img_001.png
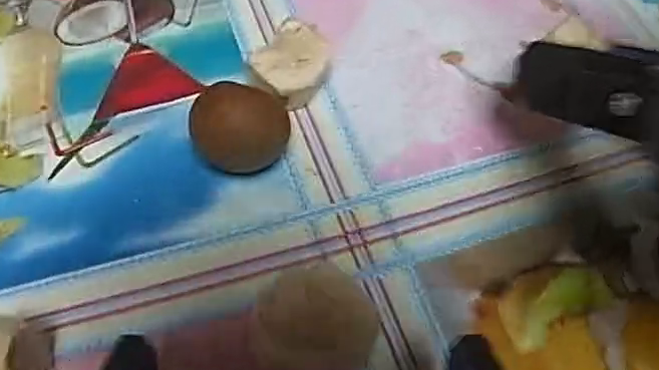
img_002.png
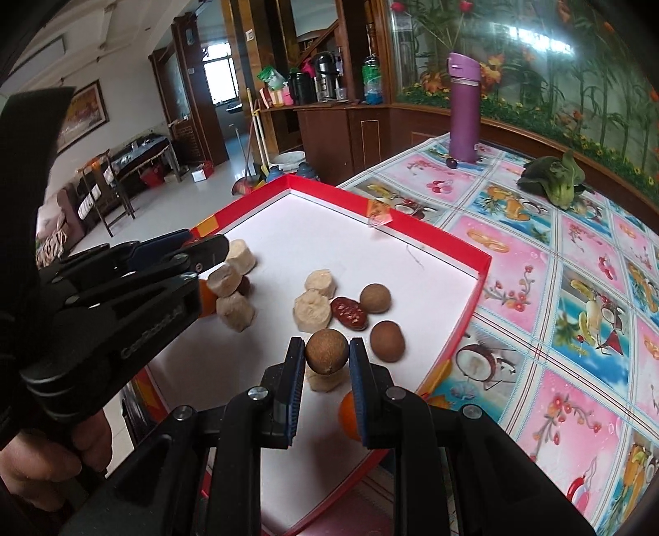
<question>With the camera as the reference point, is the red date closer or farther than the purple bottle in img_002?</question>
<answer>closer</answer>
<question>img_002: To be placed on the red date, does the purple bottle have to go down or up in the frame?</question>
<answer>down</answer>
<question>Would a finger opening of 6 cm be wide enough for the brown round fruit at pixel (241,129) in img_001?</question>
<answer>Yes</answer>
